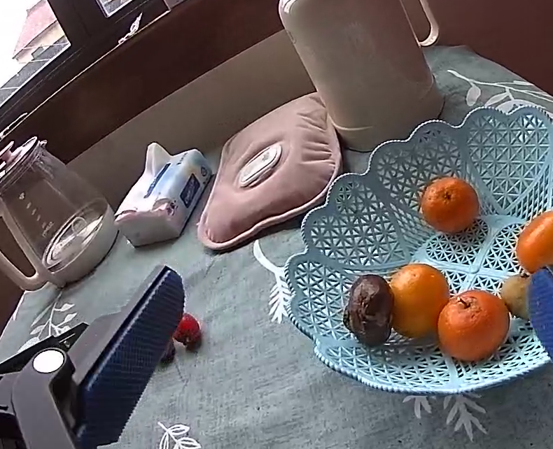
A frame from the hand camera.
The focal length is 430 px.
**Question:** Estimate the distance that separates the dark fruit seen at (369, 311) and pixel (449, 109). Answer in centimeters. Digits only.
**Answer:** 28.3

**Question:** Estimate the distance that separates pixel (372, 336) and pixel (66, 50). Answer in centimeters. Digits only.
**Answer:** 82.0

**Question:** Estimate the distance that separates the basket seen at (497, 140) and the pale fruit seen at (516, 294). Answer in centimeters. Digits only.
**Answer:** 13.1

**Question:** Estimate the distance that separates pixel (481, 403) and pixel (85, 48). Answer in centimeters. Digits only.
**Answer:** 85.0

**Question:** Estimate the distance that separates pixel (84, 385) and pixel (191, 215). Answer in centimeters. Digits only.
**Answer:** 46.7

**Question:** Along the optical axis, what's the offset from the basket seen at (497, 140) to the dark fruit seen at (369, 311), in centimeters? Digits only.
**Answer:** -5.8

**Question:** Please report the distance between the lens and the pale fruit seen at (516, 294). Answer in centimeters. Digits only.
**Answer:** 20.1

